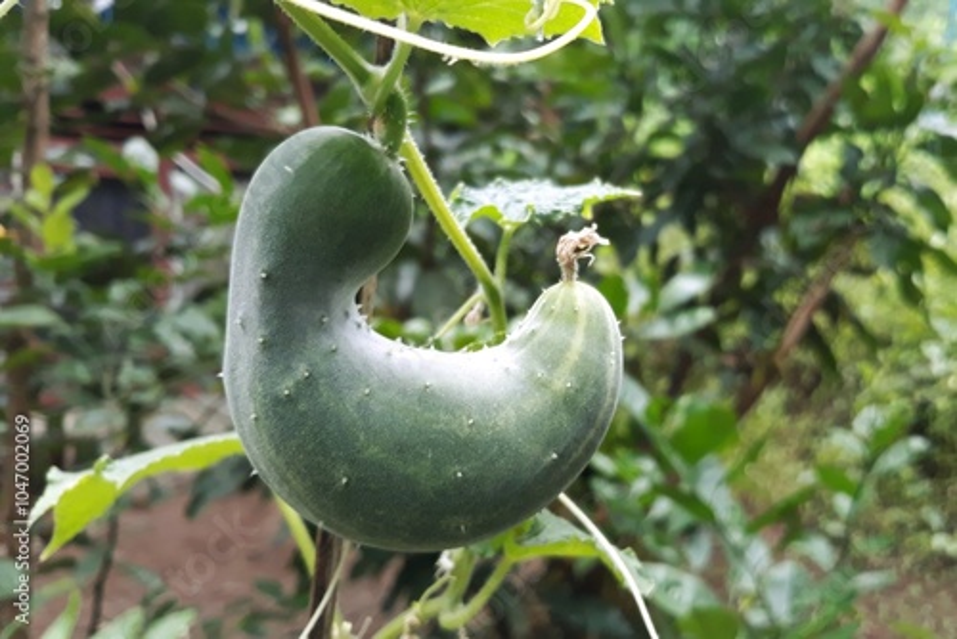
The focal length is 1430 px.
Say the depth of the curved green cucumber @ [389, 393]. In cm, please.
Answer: about 39.9 cm
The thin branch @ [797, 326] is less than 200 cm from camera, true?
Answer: yes
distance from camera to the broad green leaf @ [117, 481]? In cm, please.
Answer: about 49.7 cm
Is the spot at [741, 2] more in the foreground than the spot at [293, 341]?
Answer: no
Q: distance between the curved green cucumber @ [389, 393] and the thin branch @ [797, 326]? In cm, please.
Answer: about 64.4 cm
